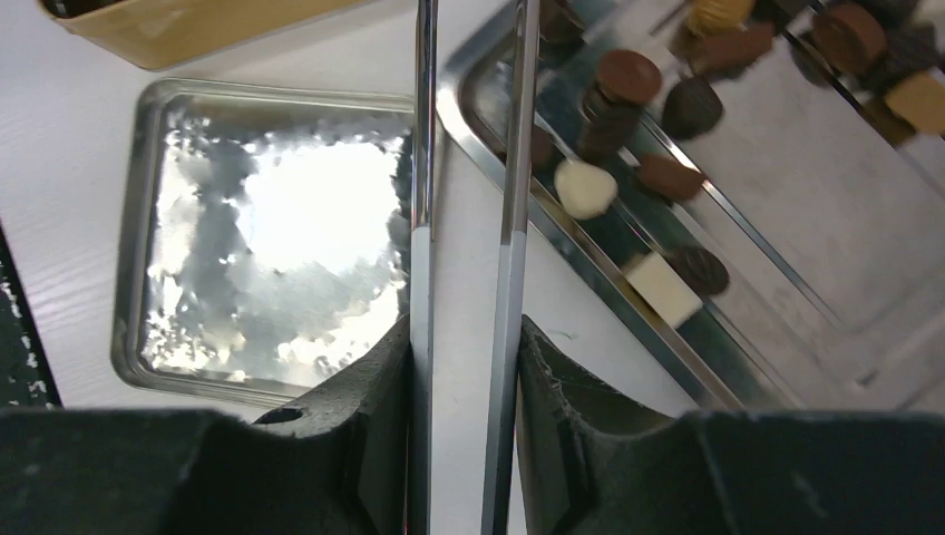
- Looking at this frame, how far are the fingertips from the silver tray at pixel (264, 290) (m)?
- 0.180 meters.
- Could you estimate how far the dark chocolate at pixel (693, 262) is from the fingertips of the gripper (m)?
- 0.157 meters.
